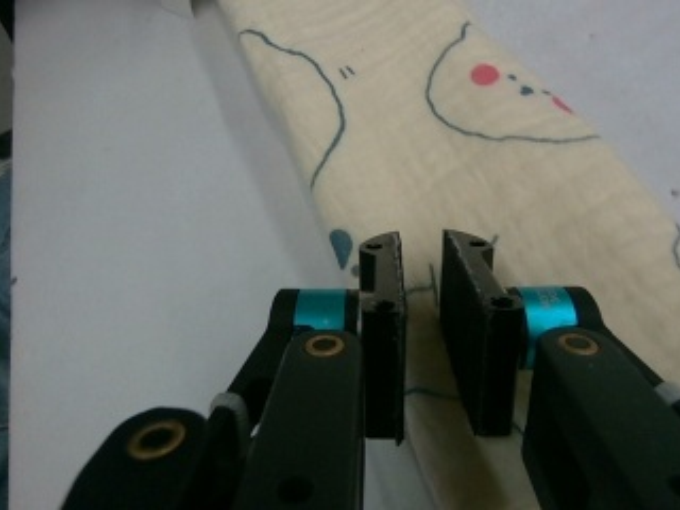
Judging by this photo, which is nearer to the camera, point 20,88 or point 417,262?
point 417,262

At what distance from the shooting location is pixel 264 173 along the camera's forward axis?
0.161m

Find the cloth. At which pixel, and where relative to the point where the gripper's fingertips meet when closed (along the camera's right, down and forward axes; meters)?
[519, 160], offset (0.030, -0.031, 0.005)

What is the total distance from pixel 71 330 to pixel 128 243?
33 mm

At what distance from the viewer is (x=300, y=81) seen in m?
0.169

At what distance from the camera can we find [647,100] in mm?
127

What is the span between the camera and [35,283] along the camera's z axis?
0.560ft

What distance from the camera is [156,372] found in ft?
0.448

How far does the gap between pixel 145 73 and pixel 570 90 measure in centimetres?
17.8

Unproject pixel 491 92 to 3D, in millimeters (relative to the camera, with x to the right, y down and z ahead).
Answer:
(48, -51, 141)

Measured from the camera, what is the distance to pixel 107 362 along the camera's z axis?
0.144m

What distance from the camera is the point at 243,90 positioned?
0.185 m

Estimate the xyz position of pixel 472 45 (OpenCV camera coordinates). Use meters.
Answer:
(0.045, -0.071, 0.153)

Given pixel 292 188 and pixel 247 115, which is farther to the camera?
pixel 247 115

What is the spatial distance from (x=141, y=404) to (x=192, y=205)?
0.220ft

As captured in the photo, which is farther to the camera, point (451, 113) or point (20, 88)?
point (20, 88)

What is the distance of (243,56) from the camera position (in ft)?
0.637

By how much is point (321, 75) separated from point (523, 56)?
2.76 inches
